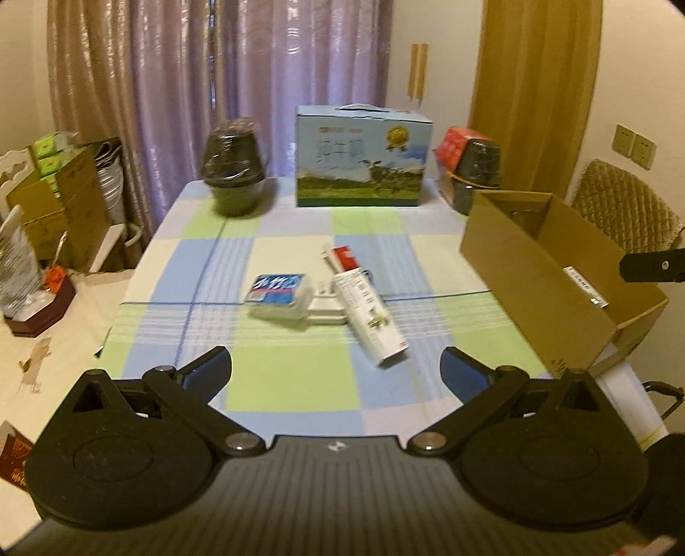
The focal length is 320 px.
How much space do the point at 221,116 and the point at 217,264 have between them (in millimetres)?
1124

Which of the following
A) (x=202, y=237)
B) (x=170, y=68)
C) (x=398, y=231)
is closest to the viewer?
(x=202, y=237)

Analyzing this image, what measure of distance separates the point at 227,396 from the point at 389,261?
0.340 m

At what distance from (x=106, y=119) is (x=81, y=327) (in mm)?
1165

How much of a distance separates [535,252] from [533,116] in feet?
2.187

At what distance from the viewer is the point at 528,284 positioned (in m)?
0.393

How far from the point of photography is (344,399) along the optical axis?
333 millimetres

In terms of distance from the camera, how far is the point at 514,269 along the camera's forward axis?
1.375 feet

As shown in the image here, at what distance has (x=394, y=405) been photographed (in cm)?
32.7

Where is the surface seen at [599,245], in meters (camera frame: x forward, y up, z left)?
(0.428, 0.049, -0.470)

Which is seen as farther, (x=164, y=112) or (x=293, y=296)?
(x=164, y=112)

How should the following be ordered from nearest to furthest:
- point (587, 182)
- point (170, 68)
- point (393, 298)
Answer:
1. point (393, 298)
2. point (587, 182)
3. point (170, 68)

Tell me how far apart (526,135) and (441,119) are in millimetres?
279

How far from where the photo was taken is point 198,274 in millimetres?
480

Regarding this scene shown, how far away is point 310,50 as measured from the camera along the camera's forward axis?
1.204 meters

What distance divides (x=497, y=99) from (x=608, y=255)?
0.538 m

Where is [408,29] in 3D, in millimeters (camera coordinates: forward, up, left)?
(991, 982, -288)

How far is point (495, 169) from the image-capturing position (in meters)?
0.611

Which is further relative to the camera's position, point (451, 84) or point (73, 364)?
point (451, 84)

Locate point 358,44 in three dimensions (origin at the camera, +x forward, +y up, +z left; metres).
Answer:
(1.197, 1.052, -0.100)

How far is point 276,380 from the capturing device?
13.66 inches

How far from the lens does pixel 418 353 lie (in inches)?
15.33

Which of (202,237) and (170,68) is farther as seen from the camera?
(170,68)
